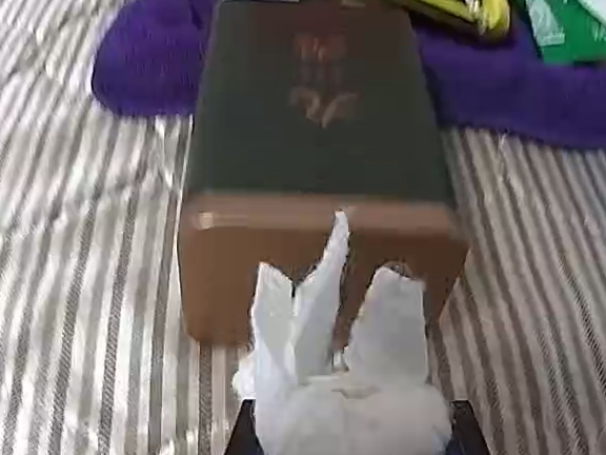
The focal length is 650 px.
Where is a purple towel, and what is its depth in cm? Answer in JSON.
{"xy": [152, 48], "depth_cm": 25.4}
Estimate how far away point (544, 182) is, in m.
0.290
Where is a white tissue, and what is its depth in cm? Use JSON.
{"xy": [356, 438], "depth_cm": 10.0}
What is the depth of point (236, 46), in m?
0.212
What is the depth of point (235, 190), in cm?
17.1
